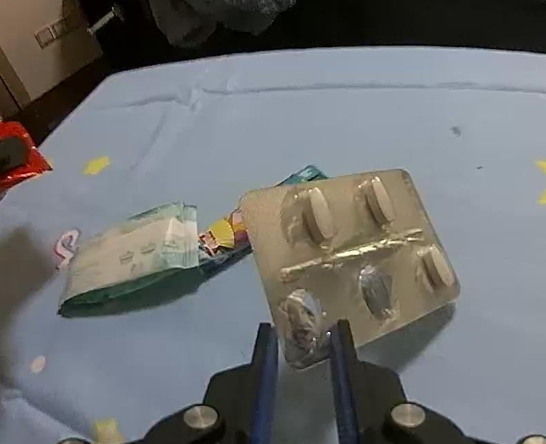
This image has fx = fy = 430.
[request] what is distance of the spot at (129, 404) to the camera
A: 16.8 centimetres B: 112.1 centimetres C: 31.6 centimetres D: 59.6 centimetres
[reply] A
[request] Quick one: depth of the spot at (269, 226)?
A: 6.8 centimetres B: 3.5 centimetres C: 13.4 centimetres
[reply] C
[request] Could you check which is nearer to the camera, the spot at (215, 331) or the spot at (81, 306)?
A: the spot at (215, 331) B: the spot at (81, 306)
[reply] A
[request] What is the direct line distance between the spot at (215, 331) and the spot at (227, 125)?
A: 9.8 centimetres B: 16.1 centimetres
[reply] B
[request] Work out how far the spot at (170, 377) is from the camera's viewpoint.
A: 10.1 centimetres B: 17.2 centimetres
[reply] B
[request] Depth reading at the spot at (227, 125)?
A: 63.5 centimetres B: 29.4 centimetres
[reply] B
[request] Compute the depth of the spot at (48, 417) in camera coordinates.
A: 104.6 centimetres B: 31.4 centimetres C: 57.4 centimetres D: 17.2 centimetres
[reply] D
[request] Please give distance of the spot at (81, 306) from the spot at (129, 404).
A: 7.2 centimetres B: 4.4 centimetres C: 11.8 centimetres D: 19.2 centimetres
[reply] A
